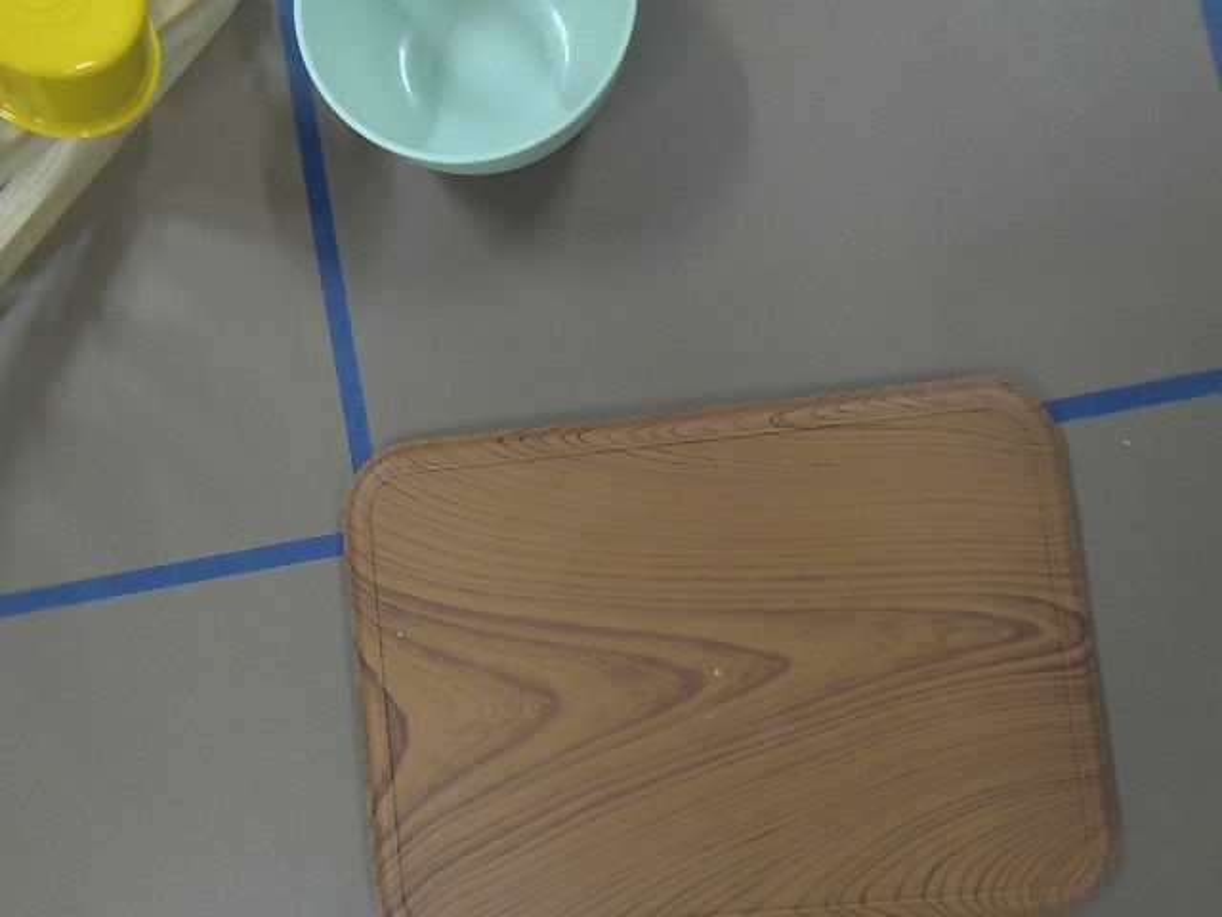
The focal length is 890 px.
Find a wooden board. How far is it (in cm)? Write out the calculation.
Position in the image: (739, 660)
Edges: (363, 703), (1089, 640)
Span in pixels = √((1089 - 363)² + (703 - 640)²) = 729 px
Physical span ≈ 30.3 cm
Distance = focal length · physical span / span in pixels = 890 · 30.3 / 729 = 37.0 cm
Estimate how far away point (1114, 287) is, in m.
0.375
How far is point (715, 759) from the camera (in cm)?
36.6
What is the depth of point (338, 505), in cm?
39.3
